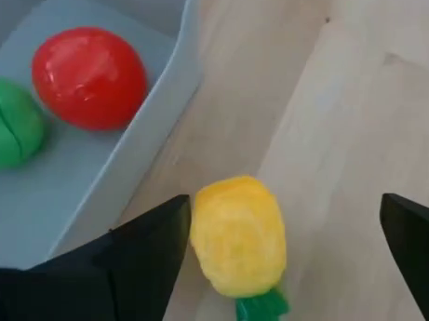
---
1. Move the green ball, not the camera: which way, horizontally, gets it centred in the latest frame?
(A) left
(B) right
(B) right
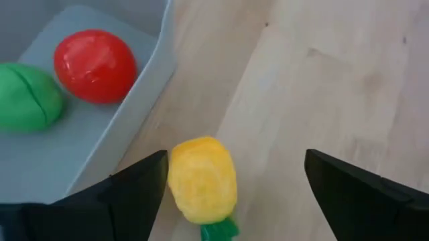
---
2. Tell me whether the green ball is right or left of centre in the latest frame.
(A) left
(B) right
(A) left
